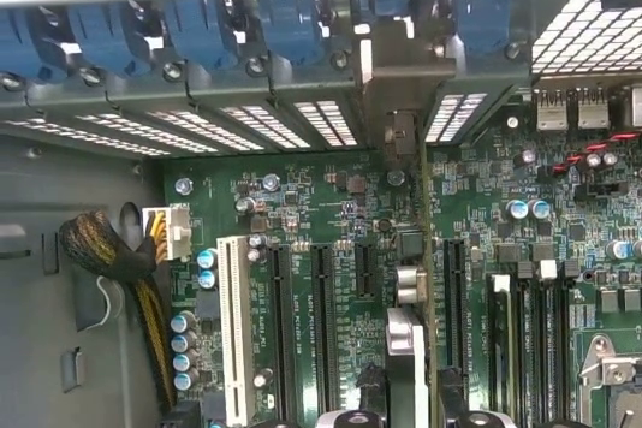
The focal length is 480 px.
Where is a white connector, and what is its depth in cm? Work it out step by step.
Location: (177, 214)
Edges: (164, 207), (169, 260)
Span in the image = √((169 − 164)² + (260 − 207)²) = 53 px
Real span ≈ 2.3 cm
Distance = focal length × real span ÷ span in the image = 480 × 2.3 ÷ 53 = 20.8 cm
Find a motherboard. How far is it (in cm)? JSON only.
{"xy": [592, 290], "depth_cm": 22.1}
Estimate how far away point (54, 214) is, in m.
0.16
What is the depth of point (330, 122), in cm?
15.7
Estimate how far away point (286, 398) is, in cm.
22.5
